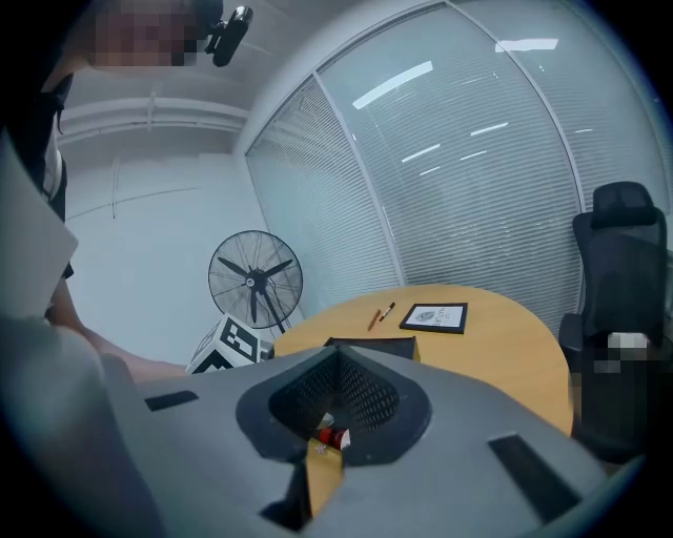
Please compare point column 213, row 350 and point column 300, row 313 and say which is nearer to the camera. Point column 213, row 350.
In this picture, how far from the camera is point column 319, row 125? 33.7 inches.
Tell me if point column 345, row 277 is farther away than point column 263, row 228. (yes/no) No.
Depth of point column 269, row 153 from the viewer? 45.8 inches.
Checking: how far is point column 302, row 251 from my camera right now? 50.8 inches.
